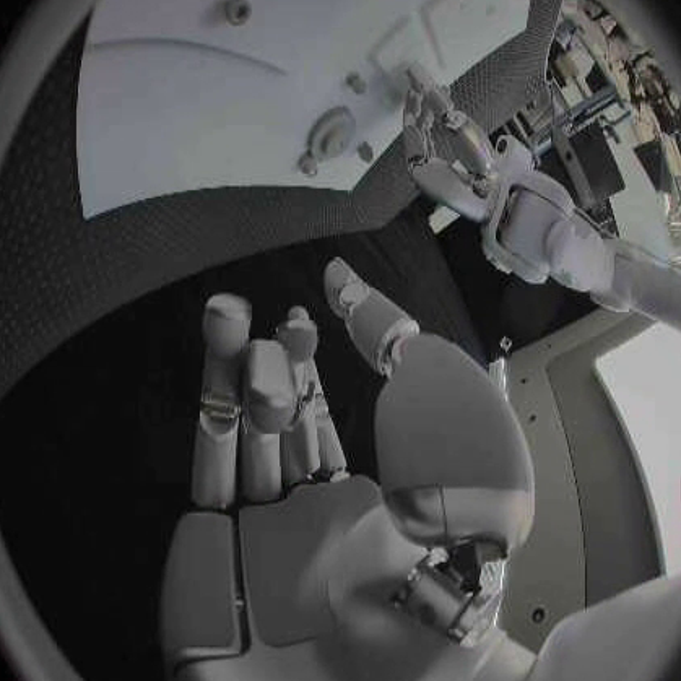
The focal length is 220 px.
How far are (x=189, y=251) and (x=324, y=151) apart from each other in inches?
7.37

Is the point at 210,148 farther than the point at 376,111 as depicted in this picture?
No

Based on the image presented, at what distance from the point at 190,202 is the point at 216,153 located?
5.2 cm

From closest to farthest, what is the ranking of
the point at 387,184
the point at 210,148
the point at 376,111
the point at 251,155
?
the point at 210,148
the point at 251,155
the point at 376,111
the point at 387,184

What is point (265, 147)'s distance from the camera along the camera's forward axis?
18.1 centimetres

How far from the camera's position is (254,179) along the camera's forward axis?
21.1 centimetres

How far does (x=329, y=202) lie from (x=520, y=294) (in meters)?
3.619

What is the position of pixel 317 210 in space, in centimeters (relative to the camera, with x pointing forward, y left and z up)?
(38.3, 4.3, 19.5)

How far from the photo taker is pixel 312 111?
174 millimetres

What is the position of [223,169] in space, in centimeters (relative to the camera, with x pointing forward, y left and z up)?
(17.0, 11.3, 13.1)

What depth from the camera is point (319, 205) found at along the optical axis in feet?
1.220

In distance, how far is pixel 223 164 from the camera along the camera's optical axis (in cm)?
16.5

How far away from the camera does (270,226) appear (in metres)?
0.324

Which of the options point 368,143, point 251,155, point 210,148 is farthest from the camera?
point 368,143

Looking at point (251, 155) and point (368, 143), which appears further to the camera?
point (368, 143)

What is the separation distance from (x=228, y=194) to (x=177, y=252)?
0.084 meters

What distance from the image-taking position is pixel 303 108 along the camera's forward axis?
0.165m

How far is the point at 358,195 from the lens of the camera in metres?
0.432

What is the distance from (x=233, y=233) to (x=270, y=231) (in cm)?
8.0

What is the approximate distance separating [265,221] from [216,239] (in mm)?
79

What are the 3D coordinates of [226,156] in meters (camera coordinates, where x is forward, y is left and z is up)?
(0.160, 0.105, 0.135)

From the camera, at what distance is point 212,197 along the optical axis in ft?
0.625

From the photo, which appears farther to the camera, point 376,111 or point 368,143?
point 368,143
